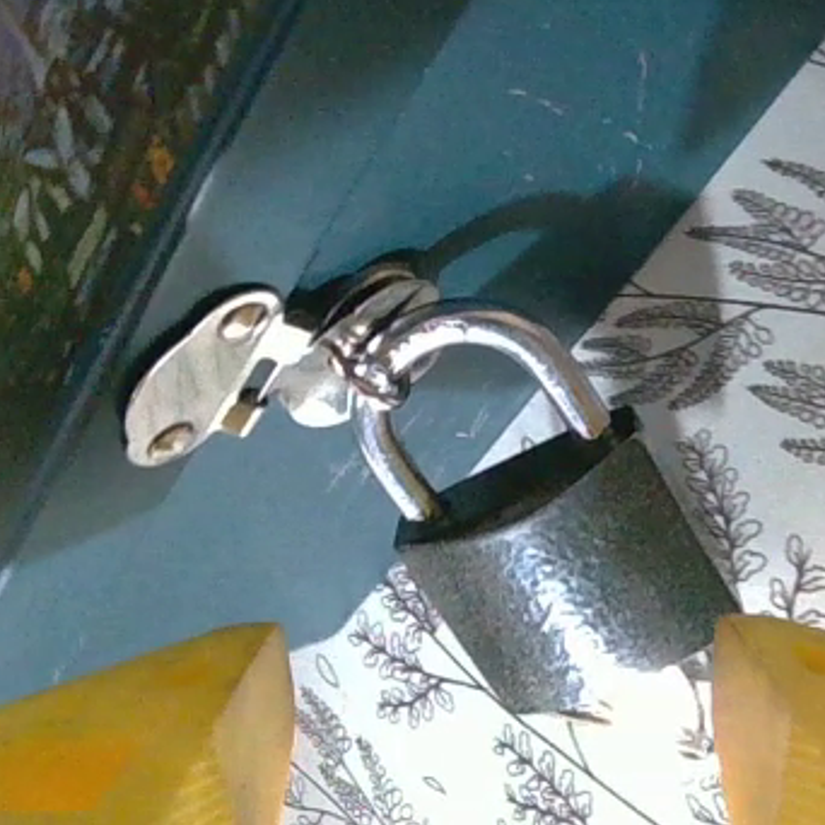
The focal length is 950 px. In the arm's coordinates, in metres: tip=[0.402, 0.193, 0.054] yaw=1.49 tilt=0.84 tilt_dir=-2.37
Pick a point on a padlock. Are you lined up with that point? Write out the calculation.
Padlock: at (565, 568)
Spot straight below the gripper: (576, 637)
Gap right in the picture ≈ 0.000 m
Gap up in the picture ≈ 0.008 m
Picture right, in the arm's axes = (cos(yaw), sin(yaw)) = (cos(1.49), sin(1.49)) = (0.081, 0.997)
Picture up, in the arm's axes = (-sin(yaw), cos(yaw)) = (-0.997, 0.081)
Move = gap right * picture right + gap up * picture up = 0.000 * (0.081, 0.997) + 0.008 * (-0.997, 0.081) = (-0.008, 0.001) m
New position = tip + move = (0.402, 0.193) + (-0.008, 0.001) = (0.394, 0.194) m
Distance to move = sqrt((-0.008)^2 + 0.001^2) = 0.008 m
Lined up (within 0.02 m)? 0.008 < 0.02, so yes
